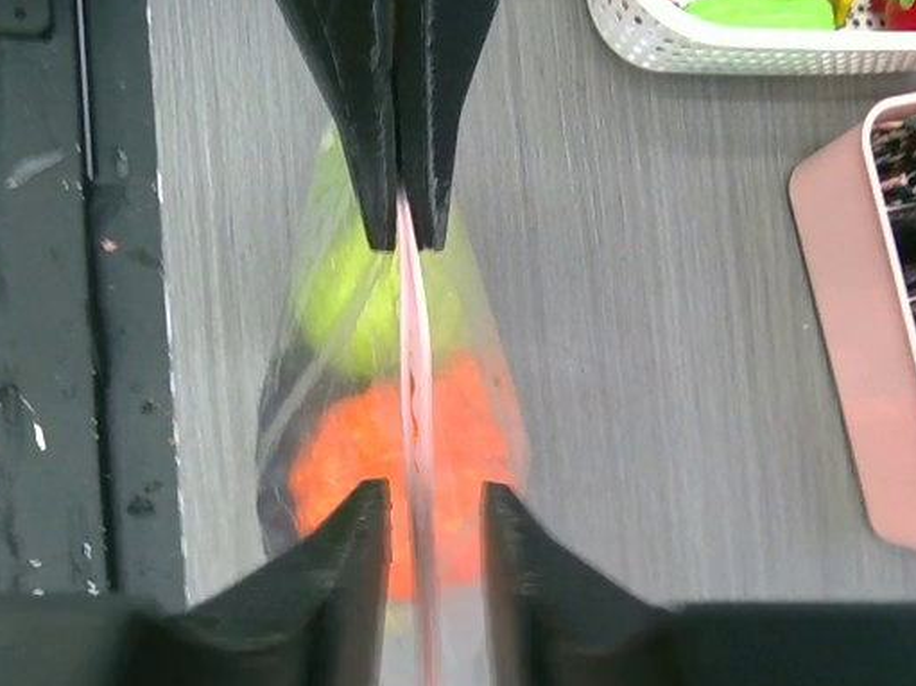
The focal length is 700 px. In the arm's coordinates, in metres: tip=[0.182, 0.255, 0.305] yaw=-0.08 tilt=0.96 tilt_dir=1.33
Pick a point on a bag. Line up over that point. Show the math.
Bag: at (328, 434)
Where the gripper would land: (331, 475)
Gap right in the picture ≈ -0.015 m
Gap up in the picture ≈ 0.018 m
Picture right, in the arm's axes = (cos(yaw), sin(yaw)) = (cos(-0.08), sin(-0.08)) = (0.997, -0.080)
Picture up, in the arm's axes = (-sin(yaw), cos(yaw)) = (0.080, 0.997)
Move = gap right × picture right + gap up × picture up = -0.015 × (0.997, -0.080) + 0.018 × (0.080, 0.997) = (-0.014, 0.019) m
New position = tip + move = (0.182, 0.255) + (-0.014, 0.019) = (0.168, 0.274) m
Length of the move = √((-0.014)² + 0.019²) = 0.024 m
Lined up before moving (within 0.02 m)? 0.024 ≥ 0.02, so no
